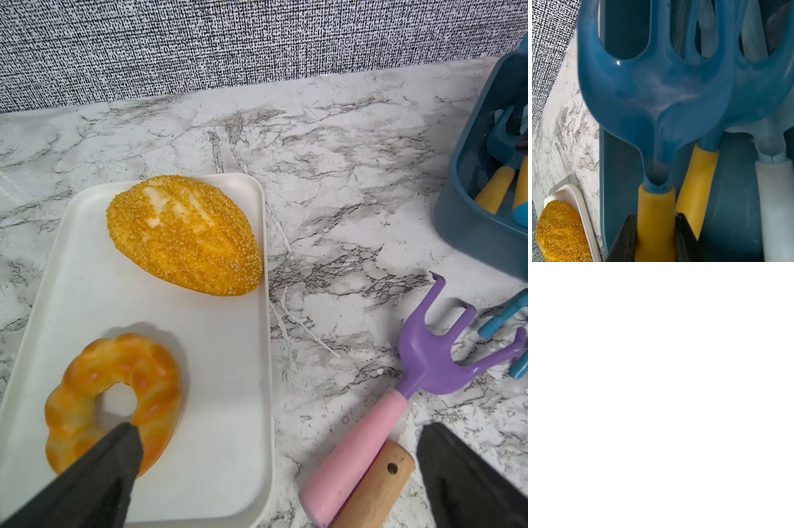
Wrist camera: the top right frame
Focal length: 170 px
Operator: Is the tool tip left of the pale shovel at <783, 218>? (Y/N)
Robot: Y.
